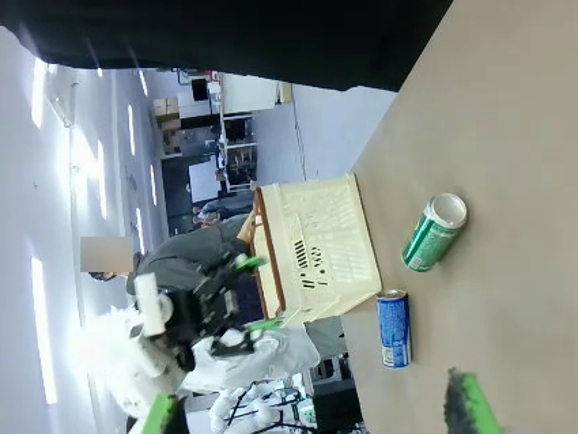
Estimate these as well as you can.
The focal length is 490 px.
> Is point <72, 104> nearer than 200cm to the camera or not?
No.
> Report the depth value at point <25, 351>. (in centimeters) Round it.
287cm.
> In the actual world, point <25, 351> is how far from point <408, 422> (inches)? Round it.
113in.
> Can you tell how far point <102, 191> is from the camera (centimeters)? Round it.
494cm.
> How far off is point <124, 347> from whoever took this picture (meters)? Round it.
0.64m.
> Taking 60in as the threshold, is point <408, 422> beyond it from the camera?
No.
